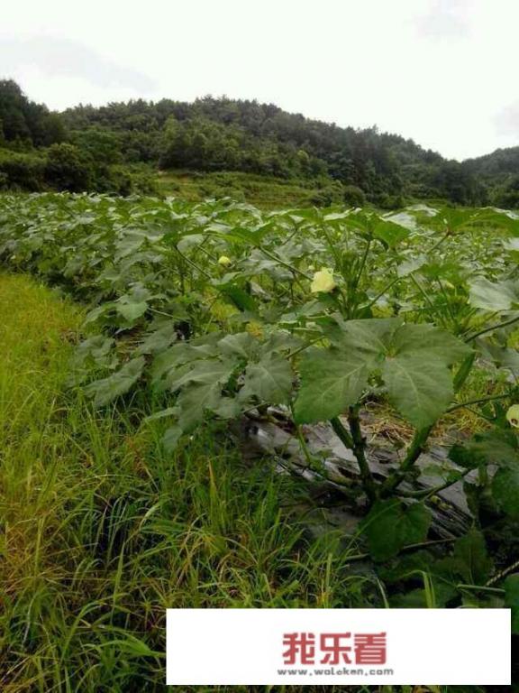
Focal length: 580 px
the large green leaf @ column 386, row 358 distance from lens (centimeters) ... 97.9
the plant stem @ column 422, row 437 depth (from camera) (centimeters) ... 102.5
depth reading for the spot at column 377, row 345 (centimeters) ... 98.4
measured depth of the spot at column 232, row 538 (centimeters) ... 105.3
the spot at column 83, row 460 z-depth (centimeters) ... 112.6
